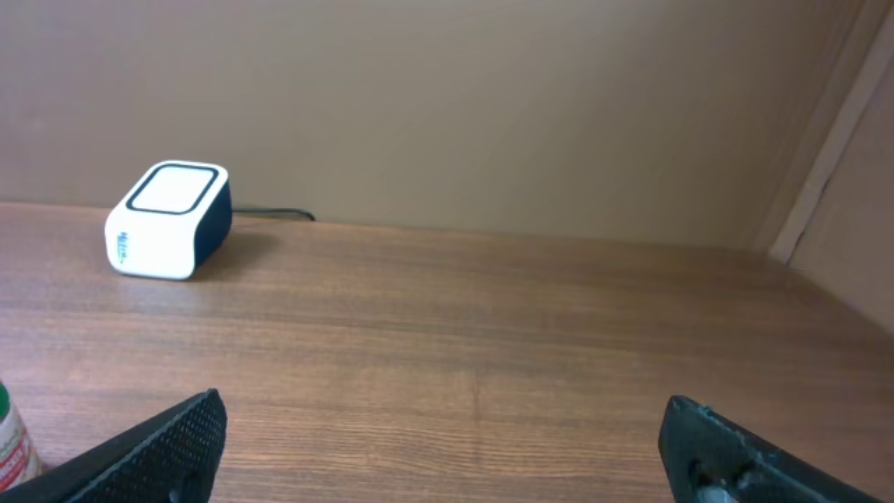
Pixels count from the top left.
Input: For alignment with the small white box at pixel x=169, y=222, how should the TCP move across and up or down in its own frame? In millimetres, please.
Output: 271 left; 89 down
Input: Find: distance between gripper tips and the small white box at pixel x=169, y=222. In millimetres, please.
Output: 444
